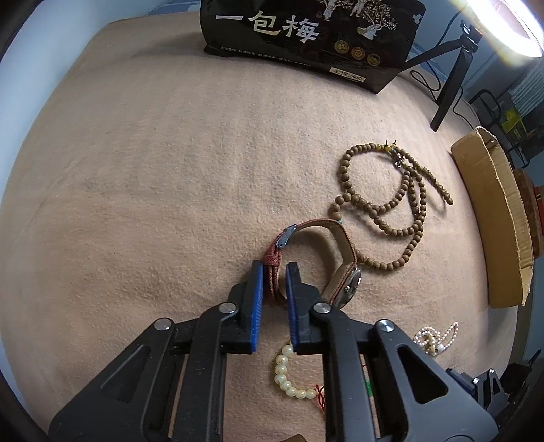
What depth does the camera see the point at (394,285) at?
About 13.7 centimeters from the camera.

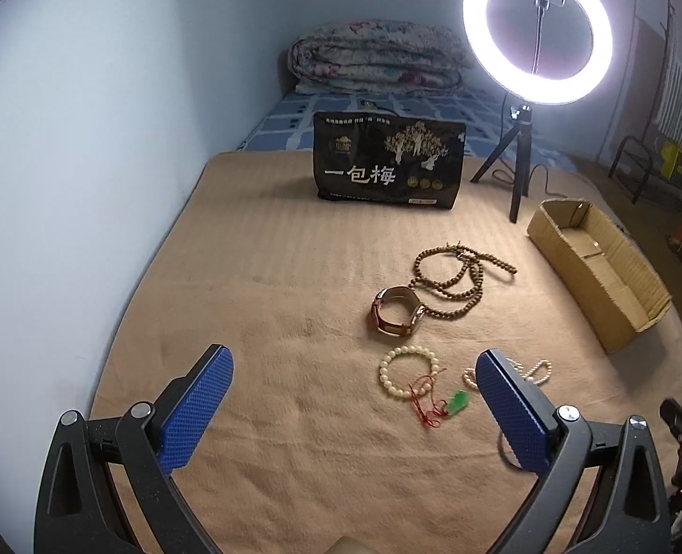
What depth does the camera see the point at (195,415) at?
About 7.9 centimeters from the camera.

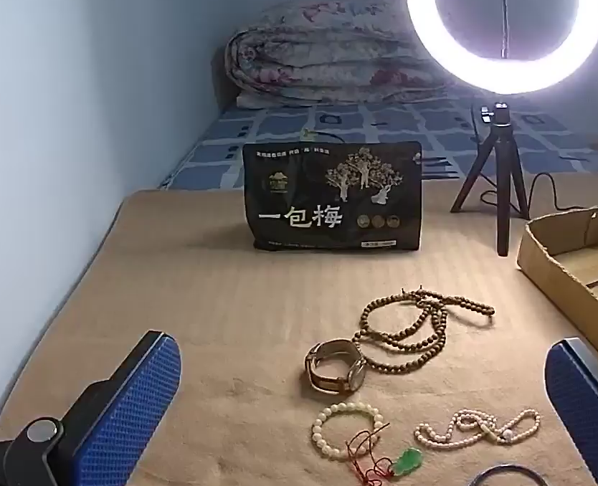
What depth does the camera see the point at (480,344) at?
About 42.1 centimeters from the camera.

